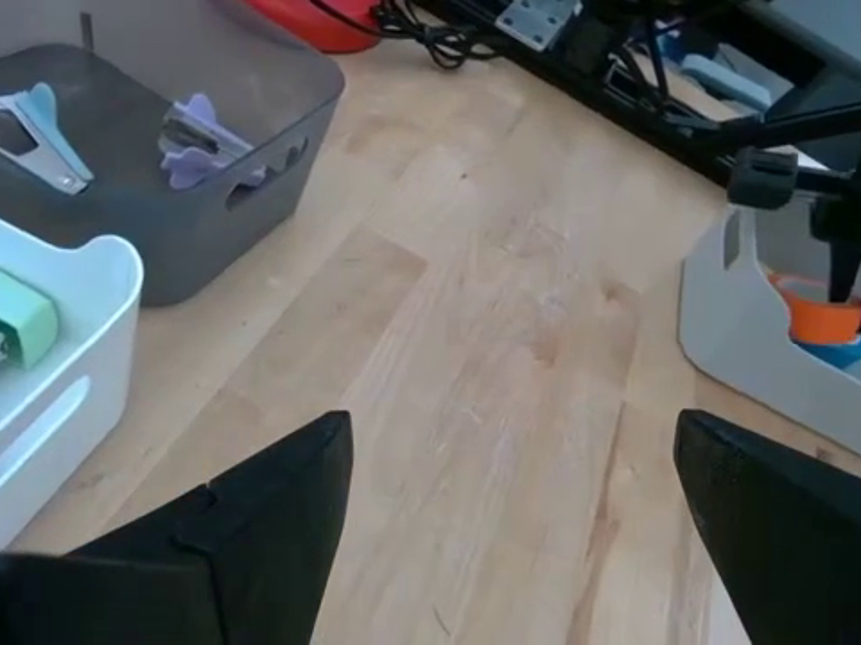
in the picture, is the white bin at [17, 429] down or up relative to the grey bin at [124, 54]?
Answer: down
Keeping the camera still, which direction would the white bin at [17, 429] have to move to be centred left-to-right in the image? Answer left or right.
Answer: right
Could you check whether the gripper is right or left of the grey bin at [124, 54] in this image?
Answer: right
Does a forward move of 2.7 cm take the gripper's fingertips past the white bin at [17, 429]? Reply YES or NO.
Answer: NO.
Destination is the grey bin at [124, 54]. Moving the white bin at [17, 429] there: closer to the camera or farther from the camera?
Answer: farther
